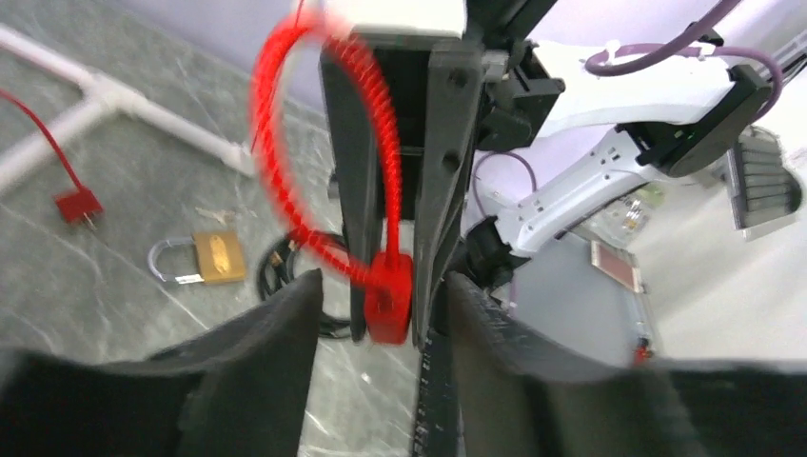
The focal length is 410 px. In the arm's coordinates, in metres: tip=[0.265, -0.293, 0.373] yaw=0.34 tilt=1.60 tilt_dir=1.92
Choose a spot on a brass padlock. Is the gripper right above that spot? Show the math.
Brass padlock: pixel (220, 254)
Going straight down, the gripper lands at: (377, 289)
Gap right in the image ≈ -0.073 m
Gap up in the image ≈ 0.209 m
Image right, in the arm's axes = (cos(yaw), sin(yaw)) = (cos(0.34), sin(0.34)) = (0.943, 0.333)
Image up, in the arm's axes = (-sin(yaw), cos(yaw)) = (-0.333, 0.943)
Move = gap right · image right + gap up · image up = -0.073 · (0.943, 0.333) + 0.209 · (-0.333, 0.943) = (-0.138, 0.173) m
New position = tip + move = (0.265, -0.293) + (-0.138, 0.173) = (0.127, -0.120) m
Distance to move = √((-0.138)² + 0.173²) = 0.221 m
Lined up (within 0.02 m)? 0.221 ≥ 0.02, so no
